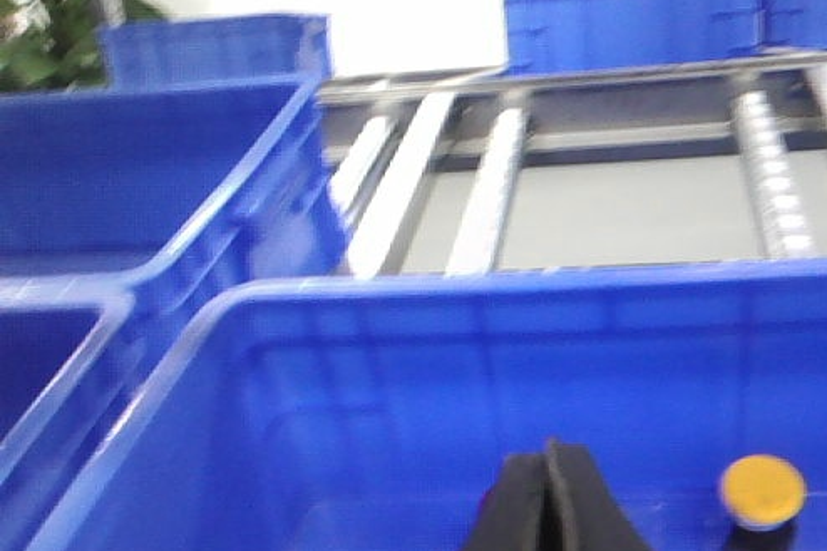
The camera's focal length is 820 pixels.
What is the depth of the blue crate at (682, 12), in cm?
135.7
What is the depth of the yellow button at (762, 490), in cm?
38.4
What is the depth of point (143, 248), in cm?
82.6
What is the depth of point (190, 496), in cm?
39.7
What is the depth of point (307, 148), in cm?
69.2
